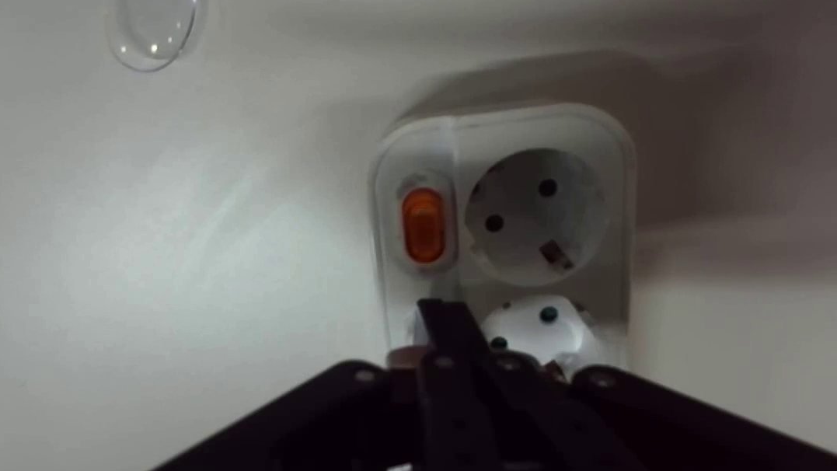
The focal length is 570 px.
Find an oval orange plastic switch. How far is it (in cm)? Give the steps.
Position in the image: (423, 228)
Endpoints: (420, 188), (426, 263)
Apparent size = √((426 − 420)² + (263 − 188)²) = 75 px
Real size ≈ 2.3 cm
Depth = focal length × real size ÷ apparent size = 570 × 2.3 ÷ 75 = 17.5 cm
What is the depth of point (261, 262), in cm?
21.6
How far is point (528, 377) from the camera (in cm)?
12.2
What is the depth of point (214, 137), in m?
0.200
